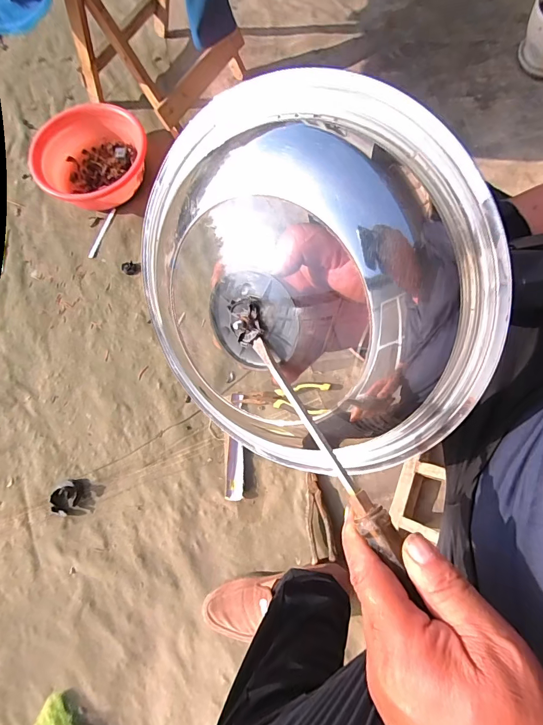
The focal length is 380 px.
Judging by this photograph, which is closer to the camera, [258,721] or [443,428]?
[443,428]

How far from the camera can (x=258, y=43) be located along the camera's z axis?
1024 mm

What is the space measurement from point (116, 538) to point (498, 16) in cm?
152.7

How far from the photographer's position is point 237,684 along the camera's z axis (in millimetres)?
432

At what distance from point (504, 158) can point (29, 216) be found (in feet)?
3.643

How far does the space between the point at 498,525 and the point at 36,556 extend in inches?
30.51

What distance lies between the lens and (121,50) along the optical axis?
0.786 m

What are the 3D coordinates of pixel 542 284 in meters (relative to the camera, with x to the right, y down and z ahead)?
(0.154, -0.044, 0.217)

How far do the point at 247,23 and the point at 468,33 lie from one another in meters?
0.580

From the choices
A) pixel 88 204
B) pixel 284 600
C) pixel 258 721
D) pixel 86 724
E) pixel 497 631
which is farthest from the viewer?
pixel 88 204

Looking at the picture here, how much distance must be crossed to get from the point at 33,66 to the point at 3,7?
0.445m

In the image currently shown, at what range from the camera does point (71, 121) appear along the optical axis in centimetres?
86.7

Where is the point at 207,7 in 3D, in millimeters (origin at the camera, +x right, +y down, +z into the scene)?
(-140, -779, 838)

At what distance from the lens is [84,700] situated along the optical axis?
645 mm

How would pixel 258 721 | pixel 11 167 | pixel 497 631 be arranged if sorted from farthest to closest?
pixel 11 167
pixel 258 721
pixel 497 631

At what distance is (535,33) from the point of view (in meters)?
0.844

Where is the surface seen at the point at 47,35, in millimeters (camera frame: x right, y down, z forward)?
(-604, -882, 1031)

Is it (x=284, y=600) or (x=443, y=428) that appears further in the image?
(x=284, y=600)

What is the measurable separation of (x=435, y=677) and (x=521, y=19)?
4.680ft

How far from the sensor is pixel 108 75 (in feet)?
3.326

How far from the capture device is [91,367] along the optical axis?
80.4 cm

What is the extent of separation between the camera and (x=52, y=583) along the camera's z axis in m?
0.692
